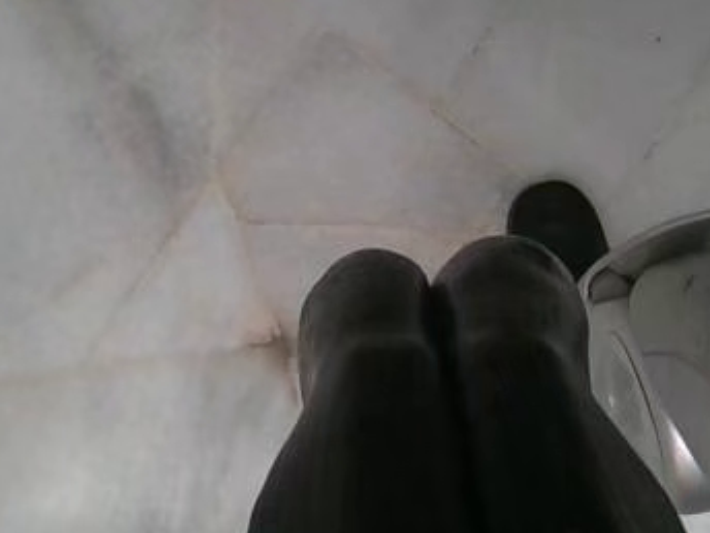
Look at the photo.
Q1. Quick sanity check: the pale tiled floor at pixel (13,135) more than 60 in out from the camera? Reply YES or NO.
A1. NO

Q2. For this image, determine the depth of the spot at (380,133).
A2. about 24.0 in

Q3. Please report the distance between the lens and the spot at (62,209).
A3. about 25.7 in

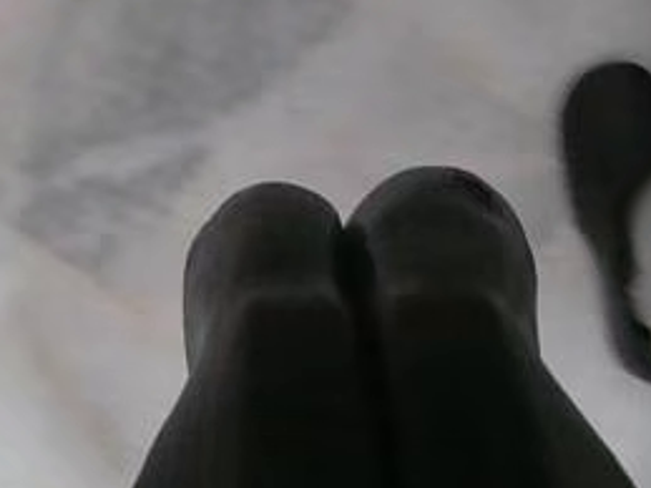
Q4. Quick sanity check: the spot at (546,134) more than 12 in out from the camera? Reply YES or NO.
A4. YES

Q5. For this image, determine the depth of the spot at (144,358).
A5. about 26.0 in

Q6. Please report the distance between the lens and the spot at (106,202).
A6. about 25.4 in

